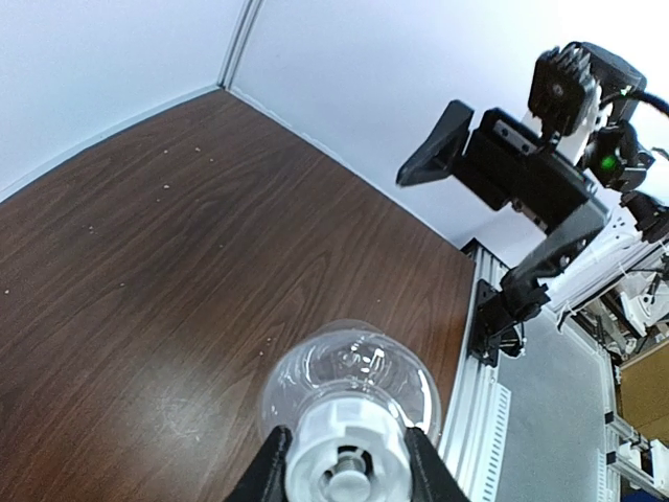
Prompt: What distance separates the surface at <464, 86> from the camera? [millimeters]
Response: 585

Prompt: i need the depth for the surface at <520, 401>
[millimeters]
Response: 551

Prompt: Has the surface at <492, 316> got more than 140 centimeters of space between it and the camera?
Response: no

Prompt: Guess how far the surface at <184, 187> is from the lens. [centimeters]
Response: 49.7

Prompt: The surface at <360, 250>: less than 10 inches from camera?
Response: no

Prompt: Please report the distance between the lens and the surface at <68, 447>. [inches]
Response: 9.4

